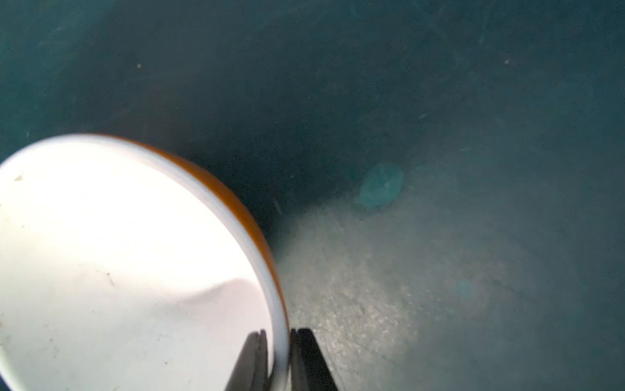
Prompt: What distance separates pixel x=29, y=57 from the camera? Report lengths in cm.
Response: 12.7 cm

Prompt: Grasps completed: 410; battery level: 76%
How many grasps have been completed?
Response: 410 grasps

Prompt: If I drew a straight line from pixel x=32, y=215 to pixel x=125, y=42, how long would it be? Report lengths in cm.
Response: 8.1 cm

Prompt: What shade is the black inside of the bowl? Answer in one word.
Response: White

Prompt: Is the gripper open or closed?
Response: The gripper is partly open, with its fingers on either side of the rim.

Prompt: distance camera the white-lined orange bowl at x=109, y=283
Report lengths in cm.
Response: 11.4 cm

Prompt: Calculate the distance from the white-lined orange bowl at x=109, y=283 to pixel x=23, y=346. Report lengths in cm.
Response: 3.5 cm

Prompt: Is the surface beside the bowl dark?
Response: Yes, the surface beside the bowl is dark.

